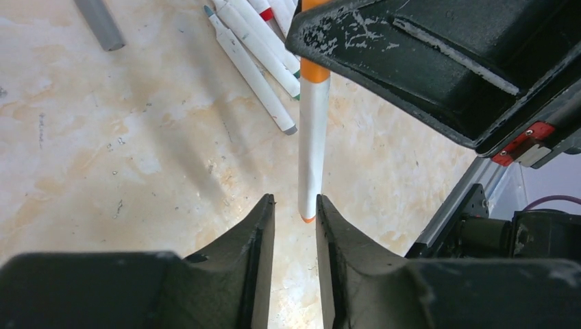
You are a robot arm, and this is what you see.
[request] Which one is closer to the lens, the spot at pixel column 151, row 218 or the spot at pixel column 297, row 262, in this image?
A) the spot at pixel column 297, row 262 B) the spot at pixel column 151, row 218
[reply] B
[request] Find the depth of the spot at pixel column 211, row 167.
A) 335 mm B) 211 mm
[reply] B
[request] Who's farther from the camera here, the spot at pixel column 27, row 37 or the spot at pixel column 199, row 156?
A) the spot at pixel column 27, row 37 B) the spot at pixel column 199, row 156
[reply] B
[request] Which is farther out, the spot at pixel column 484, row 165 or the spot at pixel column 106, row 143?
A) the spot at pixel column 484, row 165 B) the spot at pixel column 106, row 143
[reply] A
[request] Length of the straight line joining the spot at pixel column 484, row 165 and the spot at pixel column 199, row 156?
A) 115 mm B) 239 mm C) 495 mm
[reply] C
